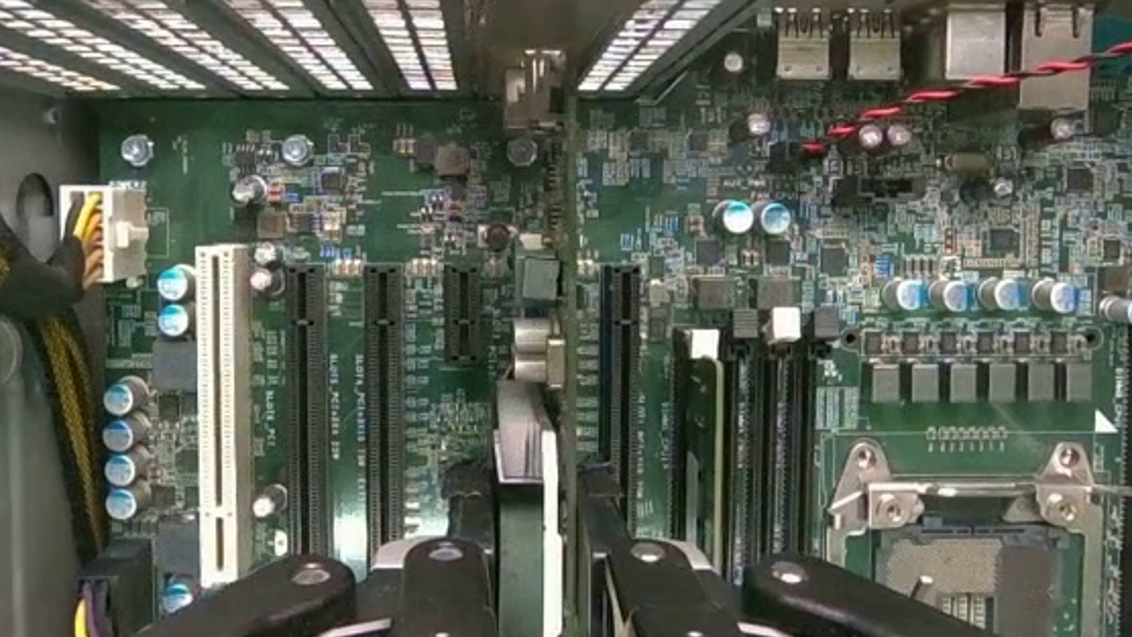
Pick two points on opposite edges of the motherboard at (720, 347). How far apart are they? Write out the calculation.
Real span ≈ 27.5 cm
Edges: (105, 314), (1128, 369)
Span in pixels = √((1128 − 105)² + (369 − 314)²) = 1024 px
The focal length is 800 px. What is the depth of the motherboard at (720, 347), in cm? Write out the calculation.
Distance from the camera = focal length × real span / span in pixels = 800 × 27.5 / 1024 = 21.5 cm
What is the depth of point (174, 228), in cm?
21.0
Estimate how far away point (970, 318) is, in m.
0.214
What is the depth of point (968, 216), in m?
0.214
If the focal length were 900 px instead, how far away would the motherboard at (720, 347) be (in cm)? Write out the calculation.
Distance from the camera = focal length × real span / span in pixels = 900 × 27.5 / 1024 = 24.2 cm
